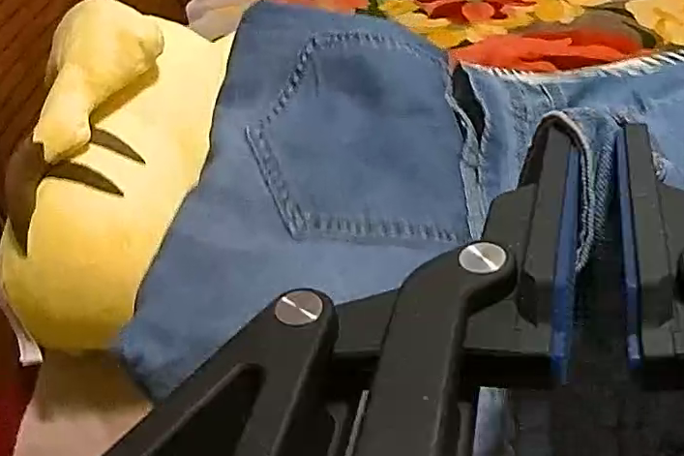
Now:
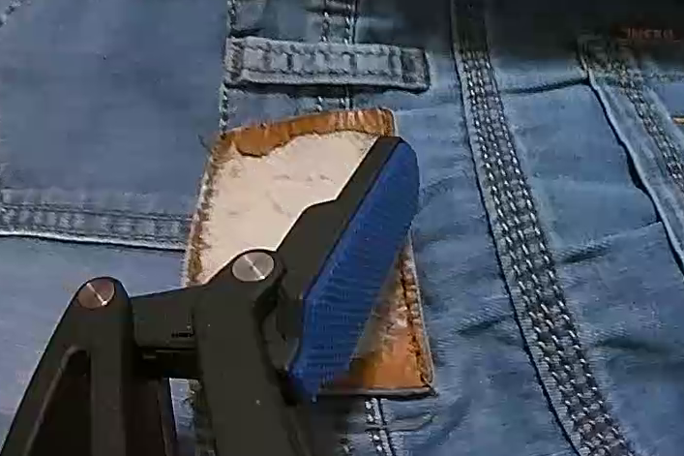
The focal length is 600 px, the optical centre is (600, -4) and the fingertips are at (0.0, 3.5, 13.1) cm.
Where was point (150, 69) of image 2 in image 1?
[392, 155]
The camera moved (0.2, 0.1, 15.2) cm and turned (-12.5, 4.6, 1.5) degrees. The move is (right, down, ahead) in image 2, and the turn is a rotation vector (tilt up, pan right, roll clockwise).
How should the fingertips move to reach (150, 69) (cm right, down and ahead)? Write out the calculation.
Same point in image 1: (392, 155)
Lens distortion: too large to triangulate
Estimated depth ≈ 13.6 cm
Right of the camera ≈ -12.9 cm
Down from the camera ≈ 2.1 cm
Offset = (right, down, depth) - fingertips = (-12.9, 2.1, 13.6) - (0.0, 3.5, 13.1) = (-12.9, -1.4, 0.5) cm
Is that point where the fingertips would close? no
